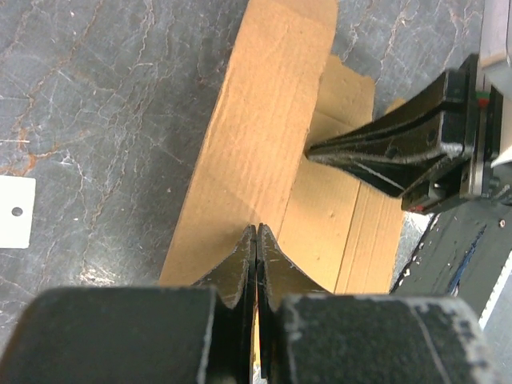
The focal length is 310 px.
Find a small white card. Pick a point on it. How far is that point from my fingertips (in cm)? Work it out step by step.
Where the fingertips would meet: pixel (256, 233), depth ≈ 14.9 cm
Small white card: pixel (17, 190), depth ≈ 19.6 cm
Forward = object depth - fingertip depth = 19.6 - 14.9 = 4.7 cm
Right of the fingertips ≈ -15.1 cm
Down from the fingertips ≈ -2.1 cm
Distance = √(forward² + right² + down²) = √(4.7² + (-15.1)² + (-2.1)²) = 16.0 cm
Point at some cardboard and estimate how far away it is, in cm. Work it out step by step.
Position in the image: (242, 180)
Opposite edges: (208, 129), (300, 158)
Apparent size = √((300 - 208)² + (158 - 129)²) = 96 px
True size ≈ 5.0 cm
Depth = focal length × true size / apparent size = 310 × 5.0 / 96 = 16.1 cm
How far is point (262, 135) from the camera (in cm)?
15.7
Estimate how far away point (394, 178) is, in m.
0.229
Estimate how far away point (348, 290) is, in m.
0.275
